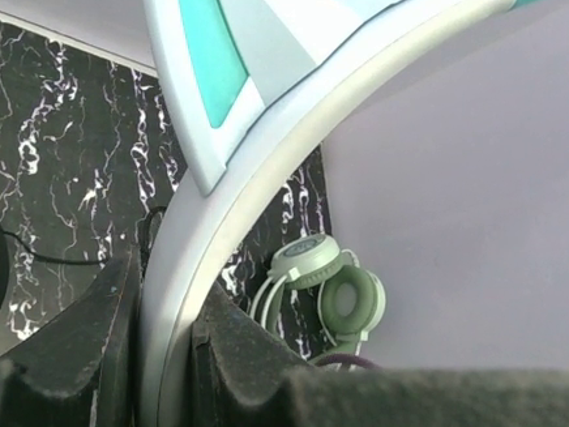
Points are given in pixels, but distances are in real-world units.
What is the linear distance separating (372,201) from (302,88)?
2.996ft

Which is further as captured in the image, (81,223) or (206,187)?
(81,223)

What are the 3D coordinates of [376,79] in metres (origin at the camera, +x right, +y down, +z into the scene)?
(0.014, -0.021, 0.091)

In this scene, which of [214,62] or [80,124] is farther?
[80,124]

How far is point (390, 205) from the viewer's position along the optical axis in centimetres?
96.6

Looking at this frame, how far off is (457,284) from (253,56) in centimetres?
81.8

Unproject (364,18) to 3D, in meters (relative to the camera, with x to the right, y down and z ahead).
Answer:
(0.012, -0.030, 0.090)

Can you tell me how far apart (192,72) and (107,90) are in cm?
70.3

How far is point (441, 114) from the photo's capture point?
0.936 meters

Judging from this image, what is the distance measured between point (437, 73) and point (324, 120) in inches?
36.27

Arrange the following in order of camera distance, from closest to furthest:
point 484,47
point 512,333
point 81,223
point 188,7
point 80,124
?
point 188,7 < point 81,223 < point 80,124 < point 512,333 < point 484,47

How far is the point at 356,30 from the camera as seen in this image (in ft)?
0.297

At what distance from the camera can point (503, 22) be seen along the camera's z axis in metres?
0.879

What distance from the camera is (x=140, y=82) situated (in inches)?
30.85

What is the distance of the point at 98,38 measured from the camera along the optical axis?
0.738m

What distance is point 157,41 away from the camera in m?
0.084

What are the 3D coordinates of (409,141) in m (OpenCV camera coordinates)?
(0.196, -0.117, 0.968)

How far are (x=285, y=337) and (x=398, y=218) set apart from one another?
0.274 m

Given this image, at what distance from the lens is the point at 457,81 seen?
929 millimetres

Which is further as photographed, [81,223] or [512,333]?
[512,333]

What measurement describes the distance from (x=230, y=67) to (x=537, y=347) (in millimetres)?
778

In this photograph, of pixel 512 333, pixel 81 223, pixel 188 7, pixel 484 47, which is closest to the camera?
pixel 188 7

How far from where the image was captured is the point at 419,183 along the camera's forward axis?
93.6 cm
